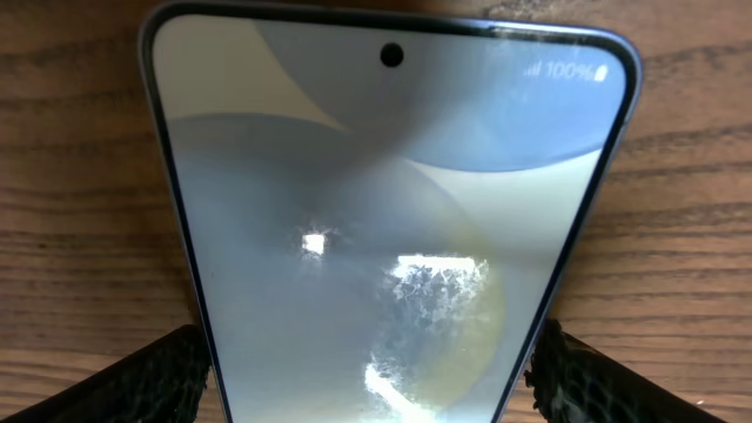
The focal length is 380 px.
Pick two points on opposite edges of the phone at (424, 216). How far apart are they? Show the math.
Actual size ≈ 7.5 cm
Edges: (176, 210), (583, 221)
Apparent size = √((583 − 176)² + (221 − 210)²) = 407 px
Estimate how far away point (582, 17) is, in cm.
6.0
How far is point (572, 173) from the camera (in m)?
0.065
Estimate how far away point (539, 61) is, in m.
0.056
